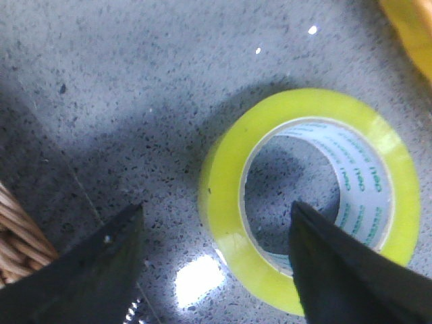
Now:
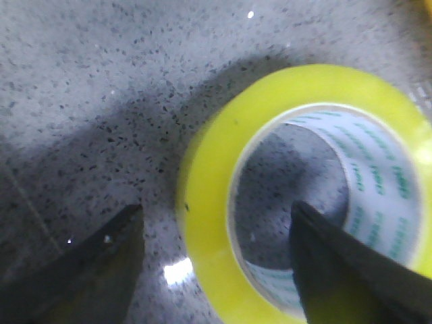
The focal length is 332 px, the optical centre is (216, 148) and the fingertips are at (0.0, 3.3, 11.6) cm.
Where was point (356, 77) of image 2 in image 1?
[339, 97]
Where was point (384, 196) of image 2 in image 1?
[365, 192]
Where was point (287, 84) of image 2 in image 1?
[283, 102]
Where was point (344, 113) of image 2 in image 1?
[329, 125]
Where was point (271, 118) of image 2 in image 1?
[273, 127]
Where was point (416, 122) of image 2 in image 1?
[385, 131]
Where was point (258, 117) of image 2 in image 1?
[262, 126]
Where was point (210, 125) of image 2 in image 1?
[225, 134]
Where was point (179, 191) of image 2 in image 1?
[201, 188]
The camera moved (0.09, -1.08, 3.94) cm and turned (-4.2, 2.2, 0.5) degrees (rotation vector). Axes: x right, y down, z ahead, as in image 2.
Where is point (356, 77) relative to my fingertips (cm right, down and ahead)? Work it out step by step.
In image 1: (339, 97)
Lens distortion: small
With the camera's turn undone = (339, 97) rotated by (4.2, -2.2, -0.5) degrees = (326, 72)
Shift in x = 326 − 356 = -30 px
Pixels from centre = 326 − 216 = 110 px
Depth = (focal length × move right − pixels from centre × move ahead) / shift = (332 × 0.09 − 110 × 3.94) / (-30) = (29.88 − 433.4) / (-30) = -403.52 / (-30) = 13.5 cm
Right of the camera = (x − centre x) × depth / focal length = (356 − 216) × 13.5 / 332 = 5.7 cm
Down from the camera = (y − centre y) × depth / focal length = (77 − 148) × 13.5 / 332 = -2.9 cm
From the fingertips = (right, down, depth) − fingertips = (5.7, -2.9, 13.5) − (0.0, 3.3, 11.6) = (5.7, -6.2, 1.9) cm
Is that point where the fingertips would close? no
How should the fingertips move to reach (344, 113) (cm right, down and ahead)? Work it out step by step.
In image 1: (329, 125)
Lens distortion: small
With the camera's turn undone = (329, 125) rotated by (4.2, -2.2, -0.5) degrees = (315, 100)
Shift in x = 315 − 344 = -29 px
Pixels from centre = 315 − 216 = 99 px
Depth = (focal length × move right − pixels from centre × move ahead) / shift = (332 × 0.09 − 99 × 3.94) / (-29) = (29.88 − 390.06) / (-29) = -360.18 / (-29) = 12.4 cm
Right of the camera = (x − centre x) × depth / focal length = (344 − 216) × 12.4 / 332 = 4.8 cm
Down from the camera = (y − centre y) × depth / focal length = (113 − 148) × 12.4 / 332 = -1.3 cm
From the fingertips = (right, down, depth) − fingertips = (4.8, -1.3, 12.4) − (0.0, 3.3, 11.6) = (4.8, -4.6, 0.8) cm
Is that point where the fingertips would close? no
